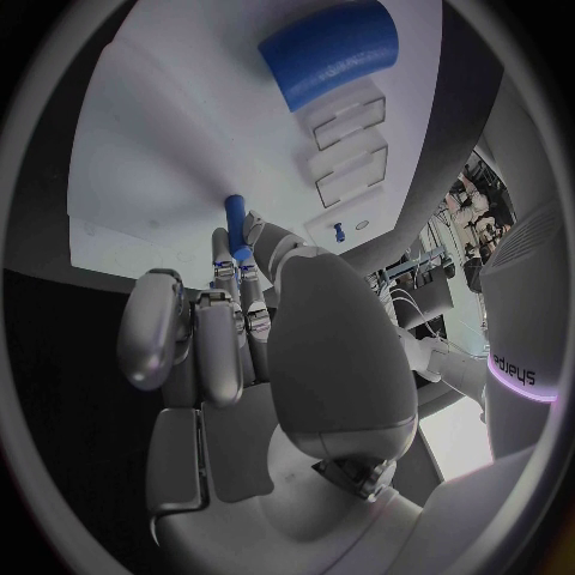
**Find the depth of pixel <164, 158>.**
7.8 cm

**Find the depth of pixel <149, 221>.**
11.0 cm

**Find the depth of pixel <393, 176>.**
15.5 cm

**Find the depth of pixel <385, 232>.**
30.4 cm

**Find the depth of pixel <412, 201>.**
22.5 cm

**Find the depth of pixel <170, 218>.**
12.1 cm

